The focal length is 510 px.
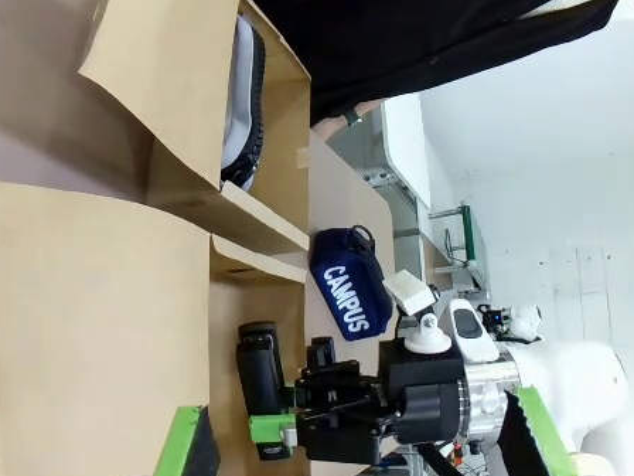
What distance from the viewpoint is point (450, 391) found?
40.3cm

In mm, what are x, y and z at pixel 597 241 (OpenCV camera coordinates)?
(1993, -4, 3276)

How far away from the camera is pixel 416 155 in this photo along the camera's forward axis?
1.721 m

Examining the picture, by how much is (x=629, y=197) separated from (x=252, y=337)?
3.682 m

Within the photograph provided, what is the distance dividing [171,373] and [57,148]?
20.2 cm

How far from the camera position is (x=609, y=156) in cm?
338.0

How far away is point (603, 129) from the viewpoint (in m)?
3.104

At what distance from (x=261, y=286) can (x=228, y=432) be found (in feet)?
0.560

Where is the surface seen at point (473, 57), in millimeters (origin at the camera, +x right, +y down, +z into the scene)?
(237, -281, 734)

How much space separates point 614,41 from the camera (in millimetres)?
2388

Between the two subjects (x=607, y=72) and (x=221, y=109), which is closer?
(x=221, y=109)

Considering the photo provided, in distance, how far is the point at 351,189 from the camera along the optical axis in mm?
1013

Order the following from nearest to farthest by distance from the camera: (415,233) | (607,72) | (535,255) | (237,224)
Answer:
1. (237,224)
2. (415,233)
3. (607,72)
4. (535,255)

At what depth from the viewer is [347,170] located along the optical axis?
39.42 inches

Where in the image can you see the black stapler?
(259, 363)

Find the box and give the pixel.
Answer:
(263, 254)

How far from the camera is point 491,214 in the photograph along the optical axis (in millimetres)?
3637

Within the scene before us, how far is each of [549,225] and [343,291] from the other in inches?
121.30
